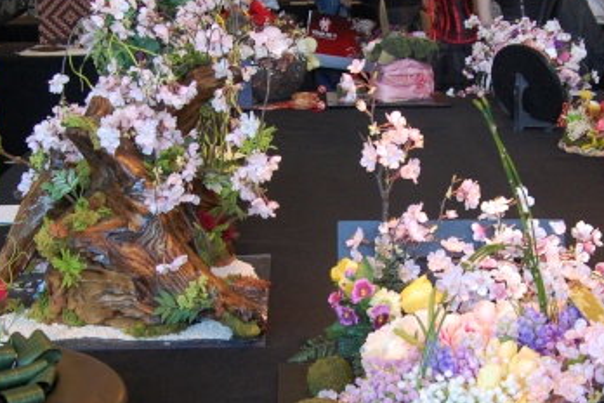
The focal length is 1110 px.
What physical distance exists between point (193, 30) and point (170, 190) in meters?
0.47

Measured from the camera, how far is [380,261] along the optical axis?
5.11 ft

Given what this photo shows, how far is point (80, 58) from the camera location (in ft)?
17.1

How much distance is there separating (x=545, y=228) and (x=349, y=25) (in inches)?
177

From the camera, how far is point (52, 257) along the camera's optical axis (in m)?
1.91

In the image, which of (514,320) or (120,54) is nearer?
(514,320)

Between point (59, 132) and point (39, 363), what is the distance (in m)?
0.65

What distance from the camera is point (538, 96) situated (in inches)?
142

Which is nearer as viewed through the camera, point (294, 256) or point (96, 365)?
point (96, 365)

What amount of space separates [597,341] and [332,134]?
2.51 metres

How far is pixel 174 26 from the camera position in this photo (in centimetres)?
217

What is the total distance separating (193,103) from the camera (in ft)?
6.49

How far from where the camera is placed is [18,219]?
6.67 feet

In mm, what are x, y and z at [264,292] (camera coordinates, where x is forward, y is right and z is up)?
(2024, -68, -167)

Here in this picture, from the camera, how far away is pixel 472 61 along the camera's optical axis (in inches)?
164

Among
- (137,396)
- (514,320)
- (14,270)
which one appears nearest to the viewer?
(514,320)

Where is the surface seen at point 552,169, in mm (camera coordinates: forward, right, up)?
(3072, 703, 90)

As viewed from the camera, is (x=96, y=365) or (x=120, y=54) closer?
(x=96, y=365)

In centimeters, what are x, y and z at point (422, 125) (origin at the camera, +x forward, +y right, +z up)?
(374, 41, 26)

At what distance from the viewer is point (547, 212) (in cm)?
259

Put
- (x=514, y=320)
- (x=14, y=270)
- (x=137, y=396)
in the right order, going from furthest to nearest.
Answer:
(x=14, y=270)
(x=137, y=396)
(x=514, y=320)

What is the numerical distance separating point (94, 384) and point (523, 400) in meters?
0.55

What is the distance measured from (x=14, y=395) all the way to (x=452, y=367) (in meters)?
0.52
